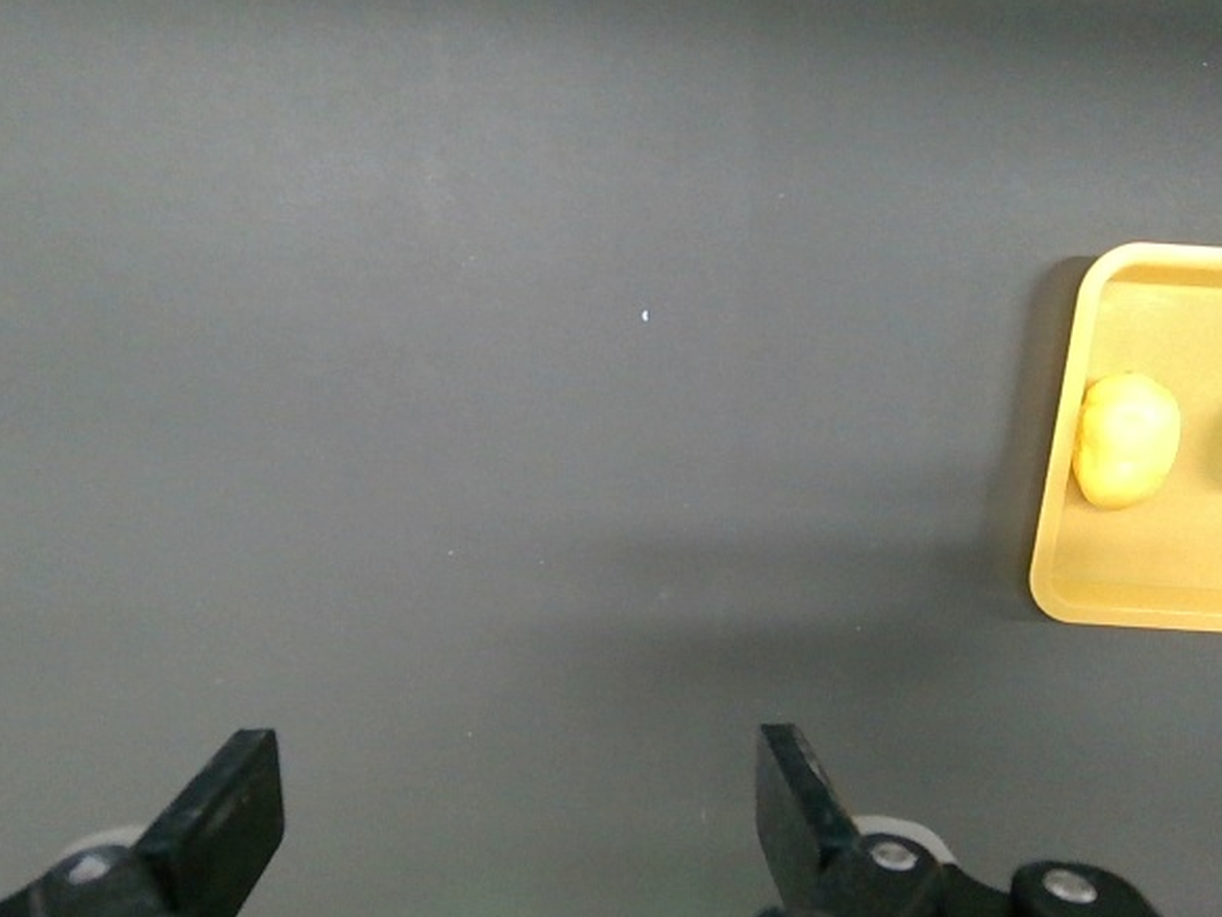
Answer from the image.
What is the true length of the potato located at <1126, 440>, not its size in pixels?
about 88 millimeters

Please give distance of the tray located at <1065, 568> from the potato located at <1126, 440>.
about 113 millimeters

